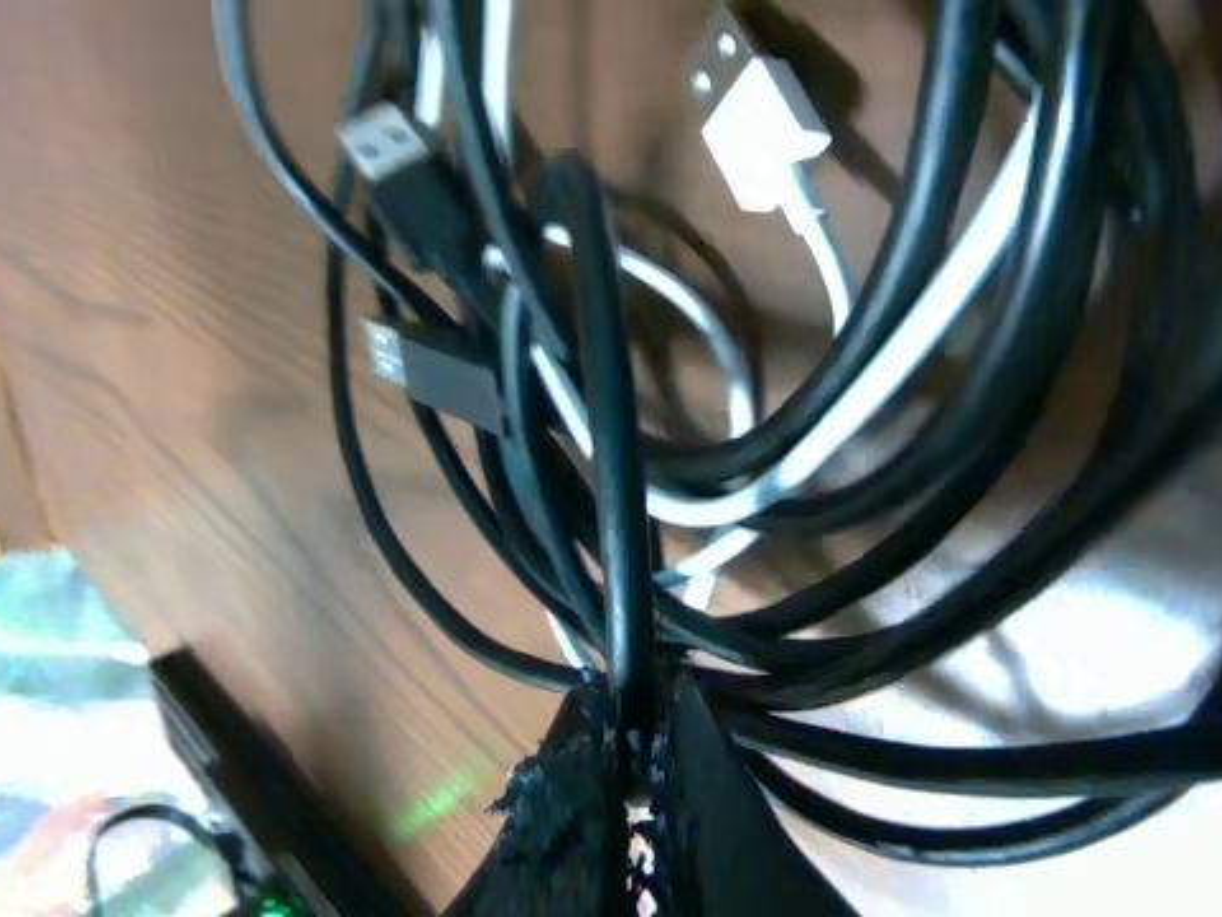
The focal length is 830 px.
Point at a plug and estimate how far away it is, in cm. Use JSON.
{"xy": [767, 136], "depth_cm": 10.9}
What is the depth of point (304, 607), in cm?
30.2
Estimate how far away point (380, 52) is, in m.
0.16
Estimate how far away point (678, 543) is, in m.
0.14
